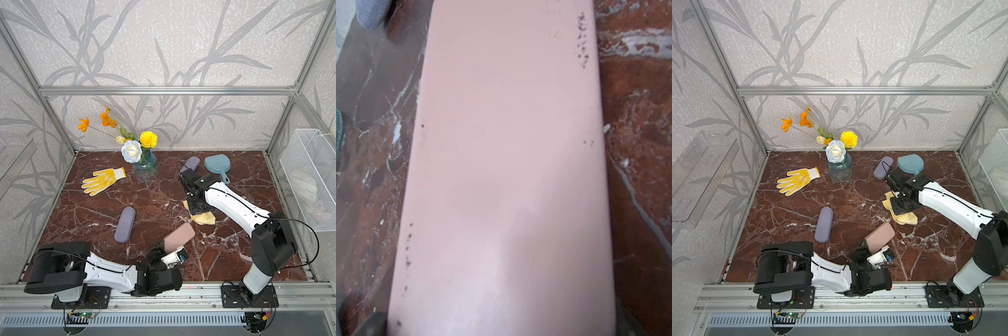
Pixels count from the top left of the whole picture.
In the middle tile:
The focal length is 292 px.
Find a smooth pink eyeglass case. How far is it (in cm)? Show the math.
Pixel: (507, 173)
Opposite edges: (405, 195), (607, 195)
Size in pixels = 607 - 405 = 202 px
Real size ≈ 6.6 cm
Distance from the camera = focal length × real size / size in pixels = 292 × 6.6 / 202 = 9.5 cm
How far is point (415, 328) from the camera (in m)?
0.085
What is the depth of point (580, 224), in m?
0.087
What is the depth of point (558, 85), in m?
0.101
